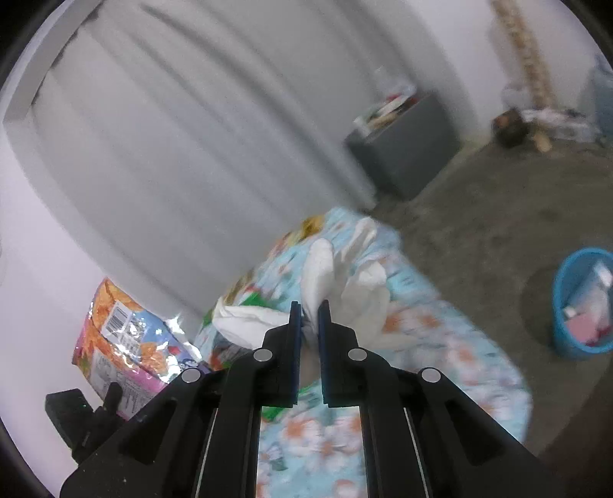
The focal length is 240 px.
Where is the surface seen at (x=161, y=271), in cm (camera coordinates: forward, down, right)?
(127.6, 11.1, -93.9)

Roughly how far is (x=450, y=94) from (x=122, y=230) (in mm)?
2076

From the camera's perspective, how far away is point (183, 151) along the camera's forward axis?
1.015 m

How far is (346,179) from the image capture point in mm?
1266

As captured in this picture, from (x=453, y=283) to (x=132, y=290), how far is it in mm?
1616

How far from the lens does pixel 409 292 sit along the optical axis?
29.8cm

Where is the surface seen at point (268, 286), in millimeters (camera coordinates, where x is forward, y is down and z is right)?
(521, 74, -96)

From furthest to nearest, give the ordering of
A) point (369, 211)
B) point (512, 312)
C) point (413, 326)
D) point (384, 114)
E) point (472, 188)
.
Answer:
point (369, 211) → point (384, 114) → point (472, 188) → point (512, 312) → point (413, 326)

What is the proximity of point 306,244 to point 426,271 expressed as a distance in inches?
22.15

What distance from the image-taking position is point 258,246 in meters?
1.352

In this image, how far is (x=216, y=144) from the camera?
3.439 feet

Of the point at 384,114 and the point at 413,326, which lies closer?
the point at 413,326

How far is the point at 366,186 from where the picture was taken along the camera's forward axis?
4.423 feet

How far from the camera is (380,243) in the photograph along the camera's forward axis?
0.425 m

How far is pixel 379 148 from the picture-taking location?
1.014m

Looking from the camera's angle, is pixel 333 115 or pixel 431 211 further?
pixel 333 115

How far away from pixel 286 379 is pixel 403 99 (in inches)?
54.04
